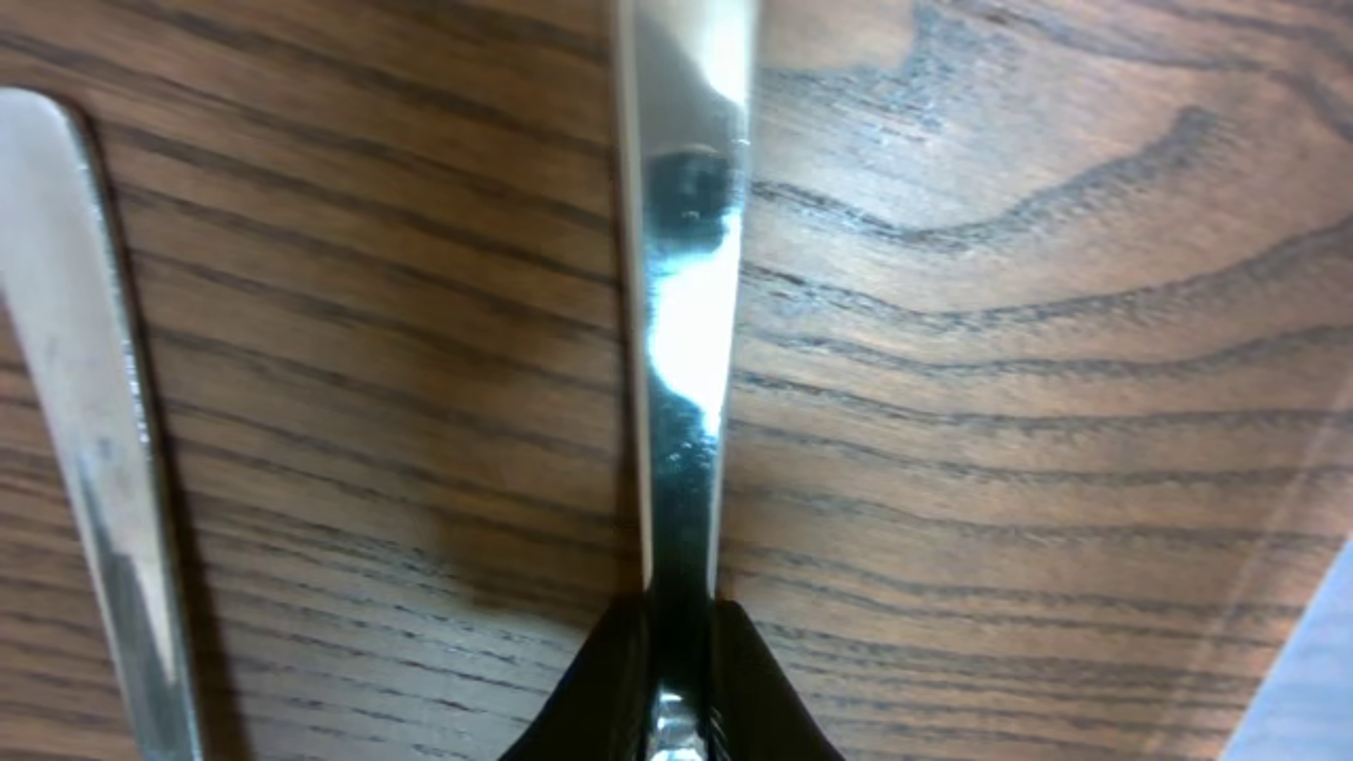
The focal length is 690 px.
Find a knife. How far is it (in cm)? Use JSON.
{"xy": [64, 277], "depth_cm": 8.0}
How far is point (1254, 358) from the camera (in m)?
0.093
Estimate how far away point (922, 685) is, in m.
0.104
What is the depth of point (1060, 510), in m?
0.098
